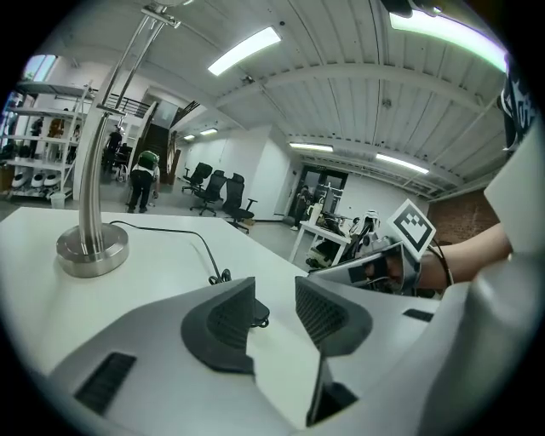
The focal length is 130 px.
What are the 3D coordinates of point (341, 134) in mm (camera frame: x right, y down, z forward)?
(1648, -1978, 2603)

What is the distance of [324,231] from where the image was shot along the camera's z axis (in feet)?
4.657

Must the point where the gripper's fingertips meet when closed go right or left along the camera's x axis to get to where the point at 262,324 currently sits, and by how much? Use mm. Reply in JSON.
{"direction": "left", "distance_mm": 21}

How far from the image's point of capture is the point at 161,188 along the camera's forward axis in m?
3.235

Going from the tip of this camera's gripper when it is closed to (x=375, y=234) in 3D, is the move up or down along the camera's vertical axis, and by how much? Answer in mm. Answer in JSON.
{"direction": "up", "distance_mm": 23}

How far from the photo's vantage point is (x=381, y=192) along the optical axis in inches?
140.59

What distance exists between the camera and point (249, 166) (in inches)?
131.83

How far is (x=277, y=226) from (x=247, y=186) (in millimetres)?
1632

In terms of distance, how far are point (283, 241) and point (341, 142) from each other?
2.901 m

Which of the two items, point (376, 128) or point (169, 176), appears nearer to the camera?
point (376, 128)

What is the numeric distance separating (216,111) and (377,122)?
3659mm

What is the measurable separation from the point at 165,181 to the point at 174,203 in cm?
209.0

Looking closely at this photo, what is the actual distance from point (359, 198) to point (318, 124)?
9.454ft

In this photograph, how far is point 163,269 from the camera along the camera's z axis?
18.4 centimetres

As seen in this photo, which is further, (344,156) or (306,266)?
(344,156)

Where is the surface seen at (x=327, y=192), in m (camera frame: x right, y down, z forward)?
(0.748, -0.323, 1.677)

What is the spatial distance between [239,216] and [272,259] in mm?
2198

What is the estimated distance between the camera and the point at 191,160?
16.696 ft

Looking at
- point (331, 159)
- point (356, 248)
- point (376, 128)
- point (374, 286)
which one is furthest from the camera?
point (331, 159)

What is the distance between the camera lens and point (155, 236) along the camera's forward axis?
25.9cm

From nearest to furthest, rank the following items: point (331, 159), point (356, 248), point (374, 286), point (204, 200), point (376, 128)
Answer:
point (374, 286) → point (356, 248) → point (376, 128) → point (204, 200) → point (331, 159)

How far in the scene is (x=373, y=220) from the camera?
1.370 m

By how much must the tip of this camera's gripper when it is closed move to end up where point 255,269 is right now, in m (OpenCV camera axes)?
(-0.053, 0.079, 0.193)

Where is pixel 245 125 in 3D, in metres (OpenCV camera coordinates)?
(-0.822, -2.729, 3.352)

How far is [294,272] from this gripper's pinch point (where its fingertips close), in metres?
0.262

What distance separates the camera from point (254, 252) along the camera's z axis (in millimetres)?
387

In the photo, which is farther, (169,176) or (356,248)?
(169,176)
